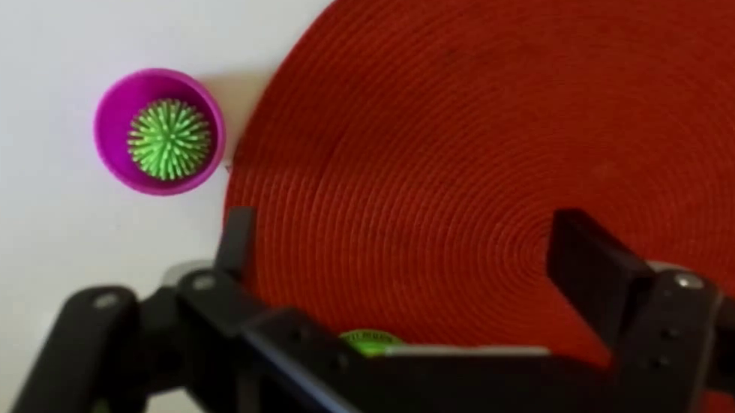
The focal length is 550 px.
Should a planner that only sees the right half of the picture be able to grasp the purple cup?
no
Could the gripper sweep through the whole right half of the photo and hit the green spiky ball?
no
